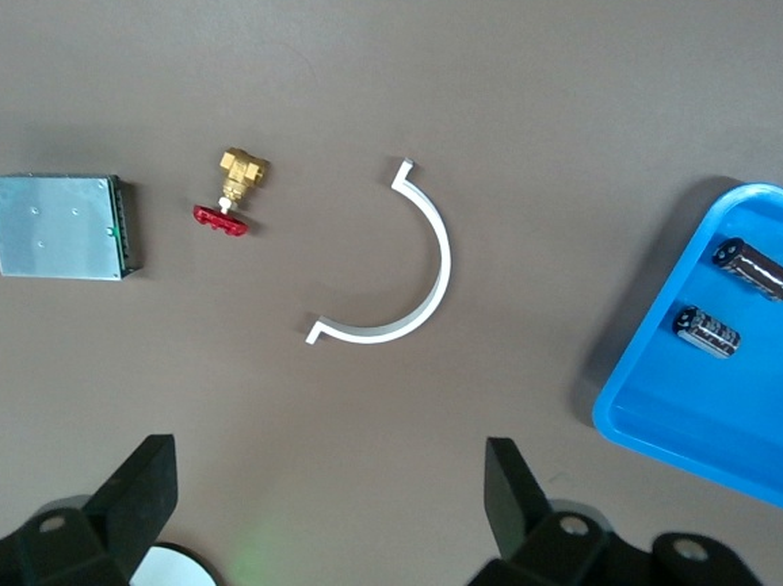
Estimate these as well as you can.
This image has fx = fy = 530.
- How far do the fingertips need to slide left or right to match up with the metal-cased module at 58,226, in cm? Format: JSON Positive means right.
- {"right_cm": -27.9}
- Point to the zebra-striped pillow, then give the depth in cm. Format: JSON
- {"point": null, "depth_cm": null}
